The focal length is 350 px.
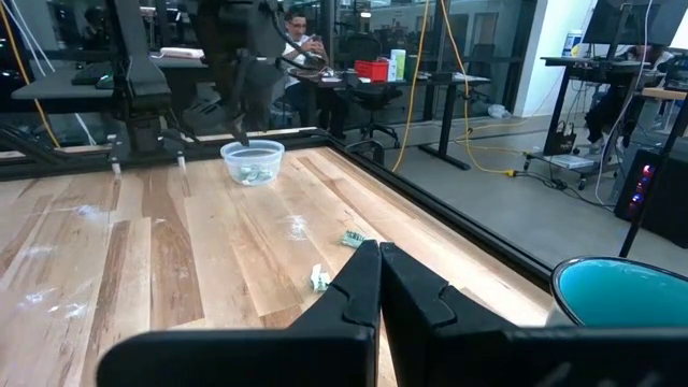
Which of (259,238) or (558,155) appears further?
(558,155)

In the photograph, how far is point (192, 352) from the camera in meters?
0.035

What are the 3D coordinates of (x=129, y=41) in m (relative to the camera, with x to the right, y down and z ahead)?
(-0.364, -0.251, 0.565)

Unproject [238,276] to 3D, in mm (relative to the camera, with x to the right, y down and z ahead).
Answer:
(-120, 88, 368)

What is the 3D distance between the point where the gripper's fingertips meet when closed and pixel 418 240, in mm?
344

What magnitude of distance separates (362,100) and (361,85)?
10.91 inches

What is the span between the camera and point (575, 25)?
4126 millimetres

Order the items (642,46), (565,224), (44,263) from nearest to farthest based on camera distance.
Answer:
(44,263) → (565,224) → (642,46)

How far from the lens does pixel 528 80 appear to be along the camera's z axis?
4365 mm

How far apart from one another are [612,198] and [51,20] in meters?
4.563

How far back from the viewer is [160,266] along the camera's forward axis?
37.9 centimetres

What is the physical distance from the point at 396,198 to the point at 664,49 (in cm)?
311.4

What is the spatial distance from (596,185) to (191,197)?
3374 mm

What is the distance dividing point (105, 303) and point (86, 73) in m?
1.189

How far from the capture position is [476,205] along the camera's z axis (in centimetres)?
253.3

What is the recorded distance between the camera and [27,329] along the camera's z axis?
0.961 ft

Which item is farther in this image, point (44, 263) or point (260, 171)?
point (260, 171)

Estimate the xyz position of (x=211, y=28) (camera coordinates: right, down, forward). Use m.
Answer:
(-0.176, -0.209, 0.435)

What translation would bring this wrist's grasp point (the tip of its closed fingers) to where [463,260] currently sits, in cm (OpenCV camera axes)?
(12.1, 5.9, 29.6)

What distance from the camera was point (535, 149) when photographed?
11.759ft

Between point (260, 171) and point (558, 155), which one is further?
point (558, 155)

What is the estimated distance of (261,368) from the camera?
0.116 ft

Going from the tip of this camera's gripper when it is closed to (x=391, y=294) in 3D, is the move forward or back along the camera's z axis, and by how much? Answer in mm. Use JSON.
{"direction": "back", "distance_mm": 27}

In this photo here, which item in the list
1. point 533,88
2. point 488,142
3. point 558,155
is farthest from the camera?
point 533,88

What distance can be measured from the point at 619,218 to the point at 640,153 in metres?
0.466

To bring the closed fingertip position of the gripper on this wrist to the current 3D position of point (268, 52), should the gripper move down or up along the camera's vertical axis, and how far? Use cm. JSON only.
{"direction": "up", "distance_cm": 19.9}

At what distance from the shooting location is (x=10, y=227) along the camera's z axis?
43.9 centimetres
